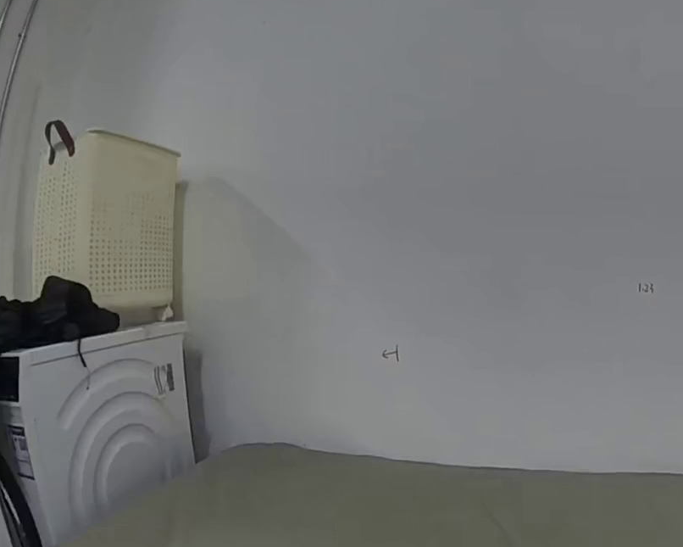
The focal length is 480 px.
camera proximity pixel <299, 506> vs pixel <330, 355>	pixel <299, 506>
pixel <197, 403> camera range	151 centimeters
pixel <397, 298> or pixel <523, 489> farther away	pixel <397, 298>
pixel <438, 163> depth value	123 centimeters
depth at pixel <676, 94>	99 centimeters
dist pixel <197, 403> to pixel <676, 94>	165 centimeters
